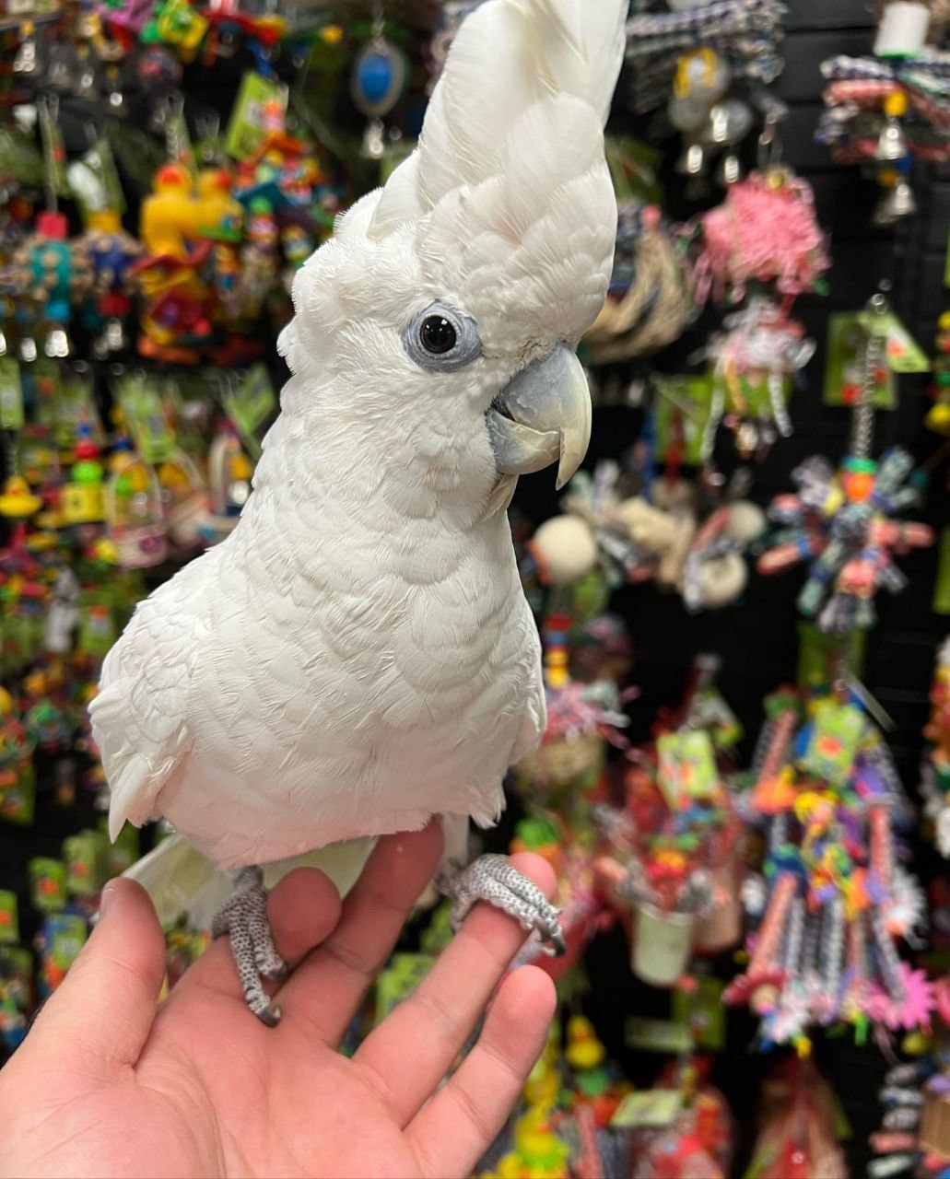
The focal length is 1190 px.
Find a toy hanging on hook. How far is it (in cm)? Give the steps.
Position in the image: (850, 516)
Opposite edges: (828, 631), (885, 298)
Apparent span = sqrt((885 - 828)^2 + (631 - 298)^2) = 338 px
True span: about 29.3 cm
Distance = focal length * true span / apparent span = 1190 * 29.3 / 338 = 103.2 cm
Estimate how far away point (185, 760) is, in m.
0.705
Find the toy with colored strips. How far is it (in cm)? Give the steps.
Position in the image: (828, 879)
Opposite edges: (822, 698), (857, 1038)
Apparent span = sqrt((857 - 822)^2 + (1038 - 698)^2) = 342 px
True span: about 29.7 cm
Distance = focal length * true span / apparent span = 1190 * 29.7 / 342 = 103.3 cm
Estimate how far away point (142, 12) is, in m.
1.074
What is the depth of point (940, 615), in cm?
114.0
